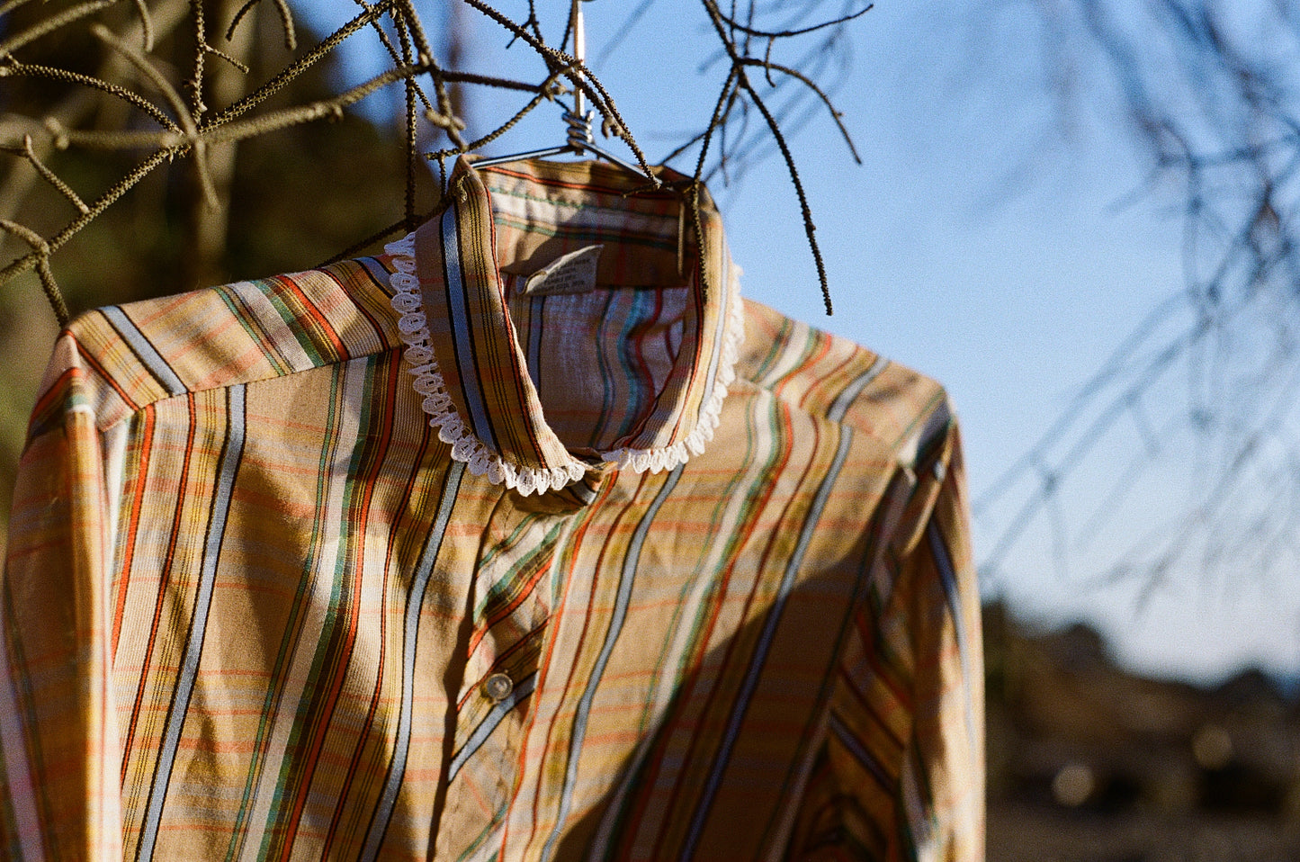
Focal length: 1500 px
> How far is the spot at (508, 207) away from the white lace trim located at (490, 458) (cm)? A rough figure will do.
It comes to 12 cm.
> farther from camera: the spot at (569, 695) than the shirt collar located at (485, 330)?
yes
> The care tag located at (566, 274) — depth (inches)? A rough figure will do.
The depth is 27 in.
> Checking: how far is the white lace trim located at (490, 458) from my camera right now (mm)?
Depth: 592 mm.
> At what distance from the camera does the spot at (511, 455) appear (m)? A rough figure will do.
Close to 0.59 m.
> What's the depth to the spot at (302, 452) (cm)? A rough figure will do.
Maybe 58 cm.
